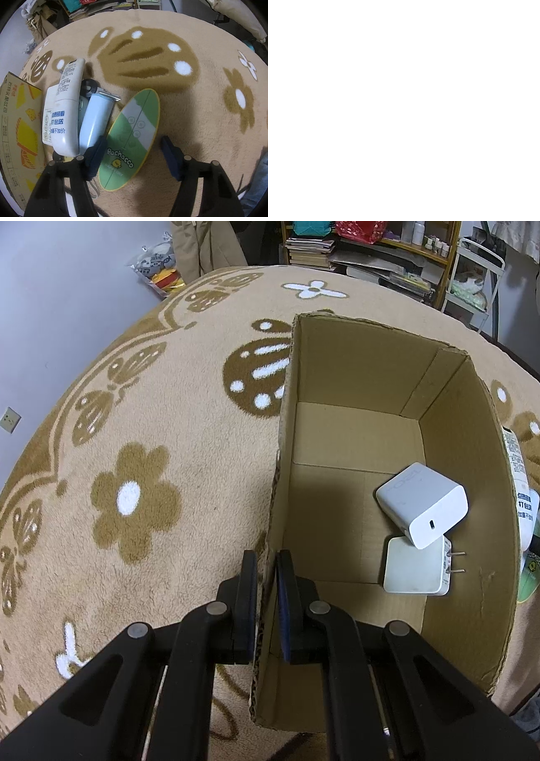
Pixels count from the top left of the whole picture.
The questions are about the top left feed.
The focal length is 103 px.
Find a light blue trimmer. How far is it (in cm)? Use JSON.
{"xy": [96, 118], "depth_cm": 11.2}
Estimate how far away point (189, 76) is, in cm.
12.5
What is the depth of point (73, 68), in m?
0.122
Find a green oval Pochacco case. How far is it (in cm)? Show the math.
Position in the image: (134, 126)
Edges: (109, 131), (150, 148)
Size in pixels = √((150 - 109)² + (148 - 131)²) = 44 px
Physical size ≈ 5.2 cm
Distance from the camera = focal length × physical size / size in pixels = 103 × 5.2 / 44 = 12.2 cm
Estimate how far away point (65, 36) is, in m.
0.211
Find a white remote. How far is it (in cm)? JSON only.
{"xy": [48, 122], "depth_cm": 13.0}
